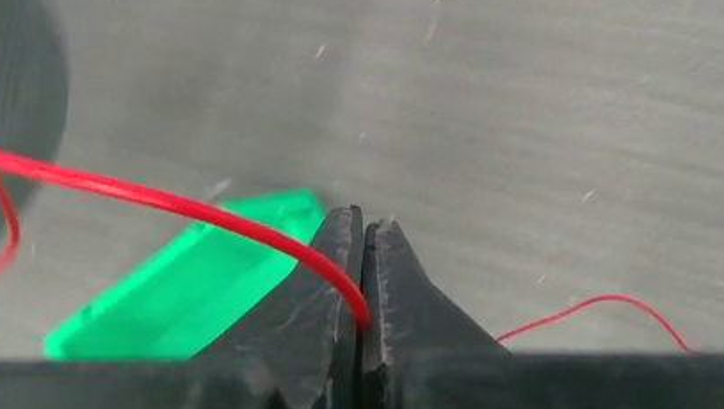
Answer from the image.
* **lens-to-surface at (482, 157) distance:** 19.5in
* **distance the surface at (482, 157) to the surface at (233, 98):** 7.7in
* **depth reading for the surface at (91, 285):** 22.5in
